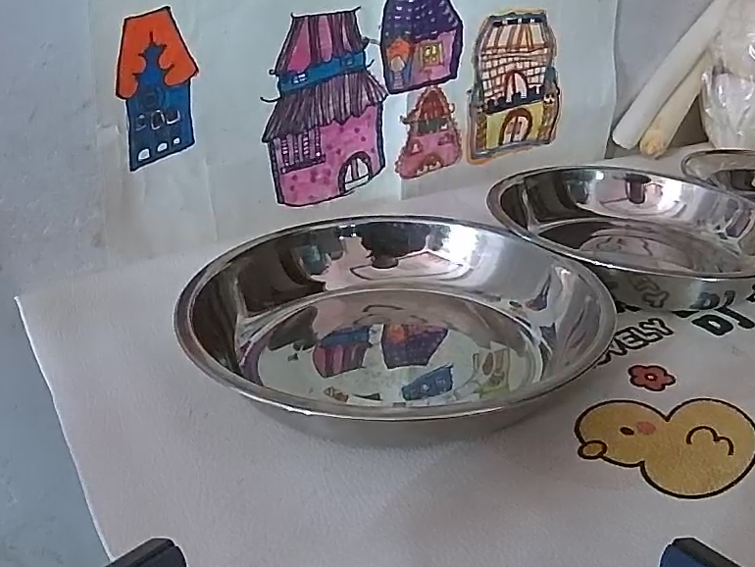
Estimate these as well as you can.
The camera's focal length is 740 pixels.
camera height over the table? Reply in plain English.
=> The camera is 0.156 m above the table.
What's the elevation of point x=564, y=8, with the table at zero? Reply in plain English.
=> Point x=564, y=8 is 0.121 m above the table.
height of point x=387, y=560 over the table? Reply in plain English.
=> Point x=387, y=560 is 0.000 m above the table.
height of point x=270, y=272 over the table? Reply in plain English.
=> Relative to the table, the height of point x=270, y=272 is 0.022 m.
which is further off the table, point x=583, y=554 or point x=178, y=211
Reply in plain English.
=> Of point x=583, y=554 and point x=178, y=211, point x=178, y=211 is higher.
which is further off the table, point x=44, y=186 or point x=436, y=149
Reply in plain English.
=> Of point x=44, y=186 and point x=436, y=149, point x=44, y=186 is higher.
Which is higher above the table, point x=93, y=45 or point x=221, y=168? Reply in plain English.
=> The one that's higher is point x=93, y=45.
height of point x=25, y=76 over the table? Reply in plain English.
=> Point x=25, y=76 is 0.113 m above the table.
